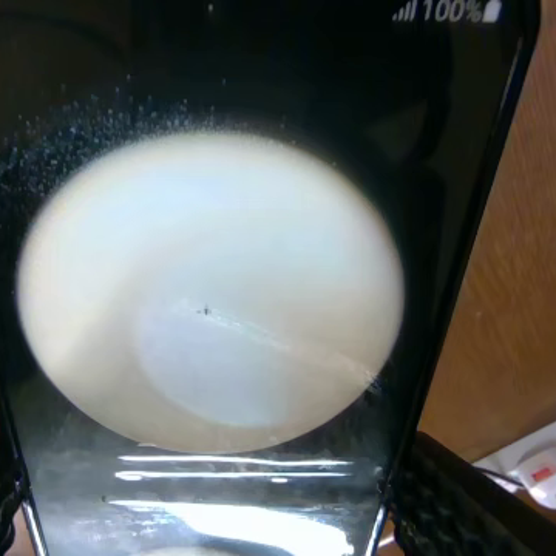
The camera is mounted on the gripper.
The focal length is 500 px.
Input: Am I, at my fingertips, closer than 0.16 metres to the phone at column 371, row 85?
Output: yes
